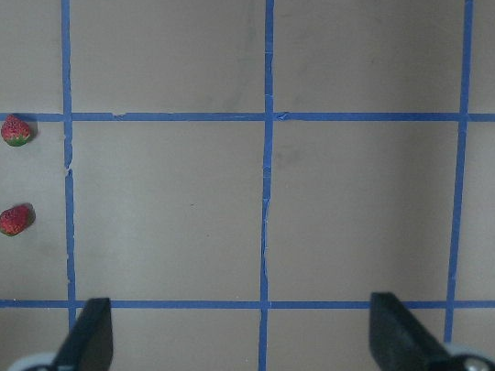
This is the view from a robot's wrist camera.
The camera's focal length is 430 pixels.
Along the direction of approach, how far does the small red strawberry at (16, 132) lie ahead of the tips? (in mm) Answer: 339 millimeters.
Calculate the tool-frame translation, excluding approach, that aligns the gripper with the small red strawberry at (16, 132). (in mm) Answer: 236 millimeters to the left / 46 millimeters up.
